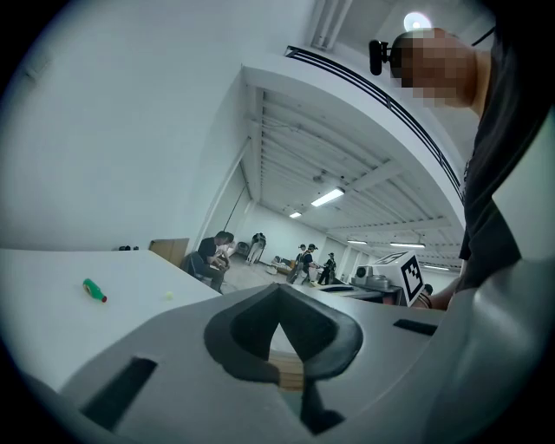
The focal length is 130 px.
### Which is nearer to the camera, would you say: point column 258, row 273 or point column 343, row 109?
Options: point column 258, row 273 | point column 343, row 109
point column 343, row 109

### Given point column 381, row 249 and point column 191, row 141, return the one closer to the camera.
Options: point column 191, row 141 | point column 381, row 249
point column 191, row 141

### Give an estimate of the distance between point column 306, row 161 and point column 381, row 249.
Options: 22.3ft | 13.2ft
13.2ft

### Tell me the distance between the camera and point column 306, row 161.
Options: 1.6ft | 3.4ft | 7.4ft | 0.7ft
7.4ft

### How far off is point column 265, row 238 from whoever took this picture?
Options: 13.9ft | 21.6ft
13.9ft

### Is point column 276, row 200 nearer than 30ft to the camera or not?
Options: Yes | No
Yes

